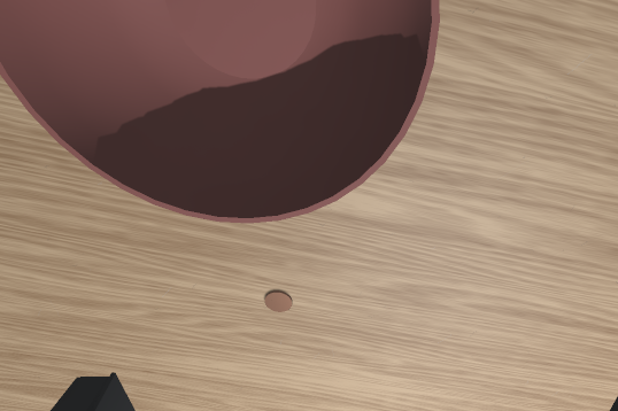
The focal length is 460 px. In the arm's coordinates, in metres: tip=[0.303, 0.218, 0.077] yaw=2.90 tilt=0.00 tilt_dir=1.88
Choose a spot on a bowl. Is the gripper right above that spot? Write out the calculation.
Bowl: pixel (223, 86)
Going straight down, the gripper lands at: (371, 119)
Gap right in the picture ≈ -0.078 m
Gap up in the picture ≈ 0.004 m
Picture right, in the arm's axes = (cos(yaw), sin(yaw)) = (cos(2.90), sin(2.90)) = (-0.971, 0.239)
Picture up, in the arm's axes = (-sin(yaw), cos(yaw)) = (-0.239, -0.971)
Move = gap right × picture right + gap up × picture up = -0.078 × (-0.971, 0.239) + 0.004 × (-0.239, -0.971) = (0.075, -0.023) m
Target = tip + move = (0.303, 0.218) + (0.075, -0.023) = (0.378, 0.195) m
Distance to move = √(0.075² + (-0.023)²) = 0.078 m
Lined up (within 0.02 m)? 0.078 ≥ 0.02, so no
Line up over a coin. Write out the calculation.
Coin: pixel (278, 301)
Going straight down, the gripper lands at: (371, 119)
Gap right in the picture ≈ -0.069 m
Gap up in the picture ≈ -0.155 m
Picture right, in the arm's axes = (cos(yaw), sin(yaw)) = (cos(2.90), sin(2.90)) = (-0.971, 0.239)
Picture up, in the arm's axes = (-sin(yaw), cos(yaw)) = (-0.239, -0.971)
Move = gap right × picture right + gap up × picture up = -0.069 × (-0.971, 0.239) + (-0.155) × (-0.239, -0.971) = (0.104, 0.134) m
Target = tip + move = (0.303, 0.218) + (0.104, 0.134) = (0.407, 0.352) m
Distance to move = √(0.104² + 0.134²) = 0.170 m
Lined up before moving (within 0.02 m)? 0.170 ≥ 0.02, so no
